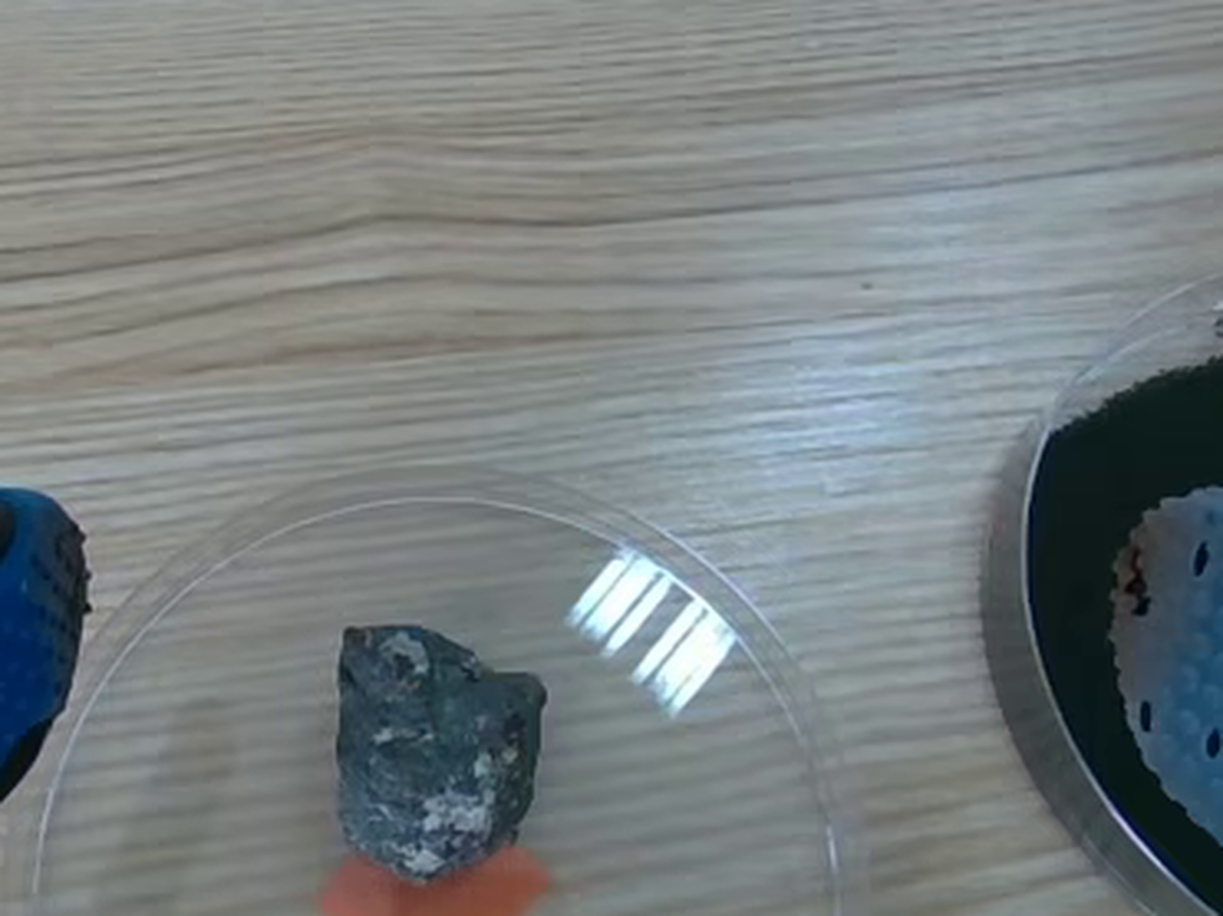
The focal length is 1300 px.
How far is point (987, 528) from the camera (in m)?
0.169
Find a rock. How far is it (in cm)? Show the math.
Position in the image: (443, 729)
Endpoints: (435, 878), (444, 638)
Span in pixels = √((444 - 435)² + (878 - 638)²) = 240 px
Real span ≈ 2.7 cm
Distance = focal length × real span / span in pixels = 1300 × 2.7 / 240 = 14.6 cm
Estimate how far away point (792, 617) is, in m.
0.165
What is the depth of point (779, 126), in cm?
18.8
